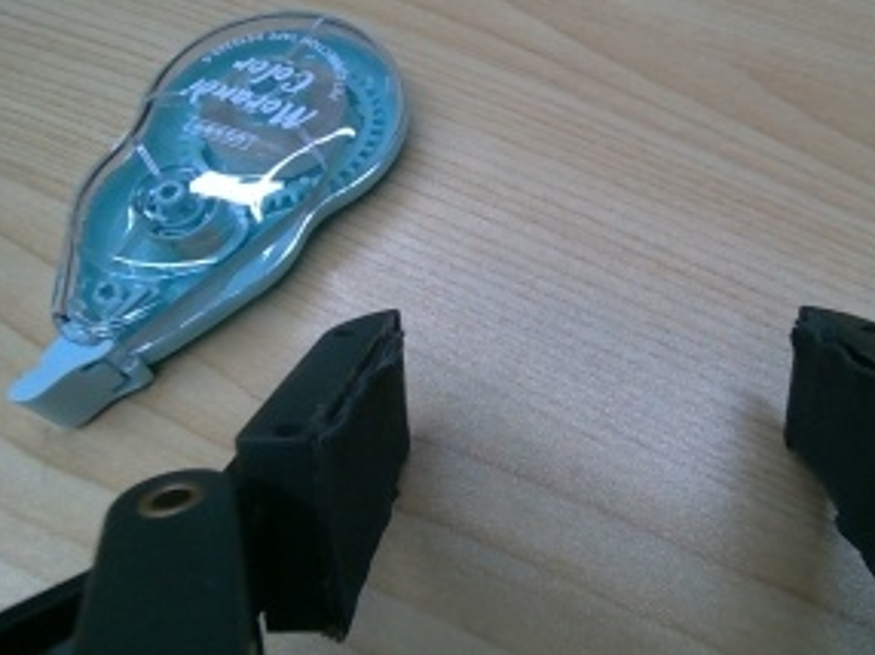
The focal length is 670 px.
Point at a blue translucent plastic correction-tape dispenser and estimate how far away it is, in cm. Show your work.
Position in the image: (221, 169)
Edge pixels: (52, 338), (363, 34)
Span in pixels = sqrt((363 - 52)**2 + (338 - 34)**2) = 435 px
Physical span ~ 8.3 cm
Depth = focal length * physical span / span in pixels = 670 * 8.3 / 435 = 12.8 cm
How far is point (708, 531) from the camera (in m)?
0.101
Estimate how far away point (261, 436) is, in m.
0.063
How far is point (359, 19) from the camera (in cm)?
16.4
